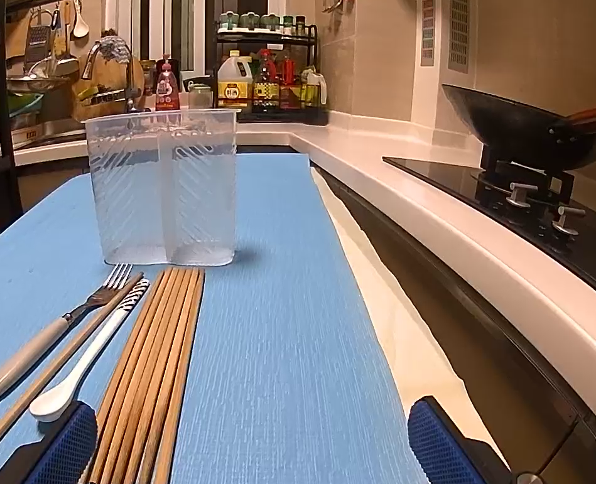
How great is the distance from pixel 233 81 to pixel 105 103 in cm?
48.9

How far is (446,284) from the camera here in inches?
14.83

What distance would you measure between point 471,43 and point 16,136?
161.6 cm

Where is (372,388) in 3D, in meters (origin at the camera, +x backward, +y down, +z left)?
(-0.232, 0.092, -0.050)

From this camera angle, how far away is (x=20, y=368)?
0.20 meters

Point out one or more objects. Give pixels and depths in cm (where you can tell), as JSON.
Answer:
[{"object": "white counter", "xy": [471, 264], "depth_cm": 33.8}, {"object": "grey-handled fork", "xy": [51, 336], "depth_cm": 23.8}, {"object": "single wooden chopstick", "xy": [51, 374], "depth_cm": 21.0}, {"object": "clear two-compartment utensil holder", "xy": [164, 189]}, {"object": "blue tablecloth", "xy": [289, 339], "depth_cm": 27.5}]

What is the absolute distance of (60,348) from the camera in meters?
0.24

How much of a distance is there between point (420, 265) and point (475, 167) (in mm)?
499

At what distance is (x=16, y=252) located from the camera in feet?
1.28

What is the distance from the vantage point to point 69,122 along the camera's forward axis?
1352mm

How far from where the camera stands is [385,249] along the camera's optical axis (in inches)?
18.13

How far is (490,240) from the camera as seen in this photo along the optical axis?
0.35 meters

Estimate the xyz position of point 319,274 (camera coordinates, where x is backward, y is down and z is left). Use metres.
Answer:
(-0.379, 0.031, -0.022)

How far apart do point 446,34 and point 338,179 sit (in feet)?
2.41

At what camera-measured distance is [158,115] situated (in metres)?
0.32

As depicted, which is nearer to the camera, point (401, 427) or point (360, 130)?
point (401, 427)

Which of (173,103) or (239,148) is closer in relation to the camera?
(239,148)

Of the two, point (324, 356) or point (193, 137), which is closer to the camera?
point (324, 356)
